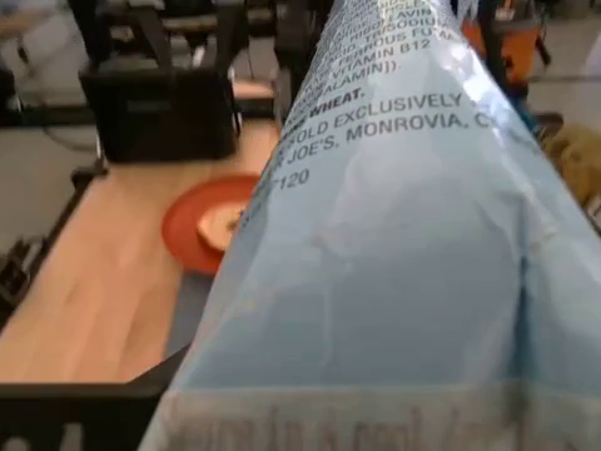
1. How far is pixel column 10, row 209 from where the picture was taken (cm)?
191.5
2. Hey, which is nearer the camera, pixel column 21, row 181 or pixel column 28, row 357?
pixel column 28, row 357
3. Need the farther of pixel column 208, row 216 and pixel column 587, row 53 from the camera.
pixel column 587, row 53
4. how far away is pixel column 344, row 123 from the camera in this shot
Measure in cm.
7.3
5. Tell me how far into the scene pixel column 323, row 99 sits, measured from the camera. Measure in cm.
8.3
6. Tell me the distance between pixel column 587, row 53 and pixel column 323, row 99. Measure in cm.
392.3
